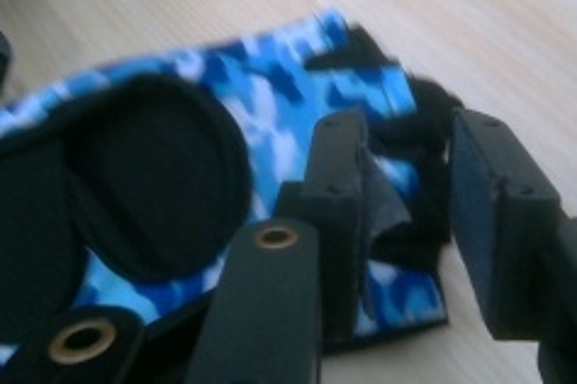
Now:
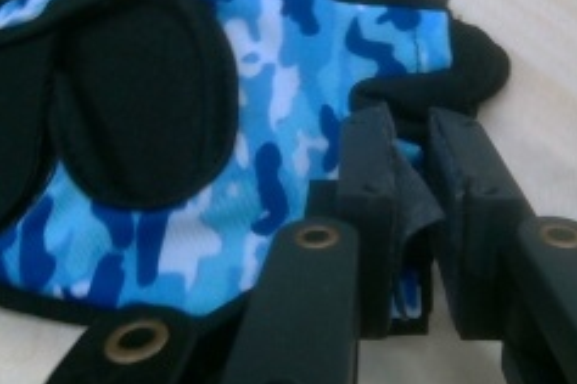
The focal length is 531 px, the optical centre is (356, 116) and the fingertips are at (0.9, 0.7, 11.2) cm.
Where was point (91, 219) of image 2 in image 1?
[136, 299]
